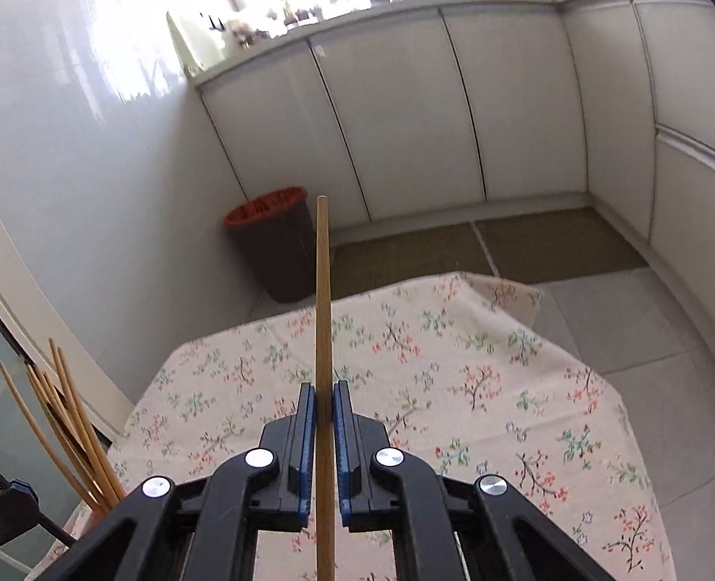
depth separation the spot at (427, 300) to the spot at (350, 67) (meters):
0.41
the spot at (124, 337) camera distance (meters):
0.55
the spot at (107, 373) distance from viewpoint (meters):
0.49
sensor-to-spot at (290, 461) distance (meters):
0.08
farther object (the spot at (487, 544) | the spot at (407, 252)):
spot at (407, 252)
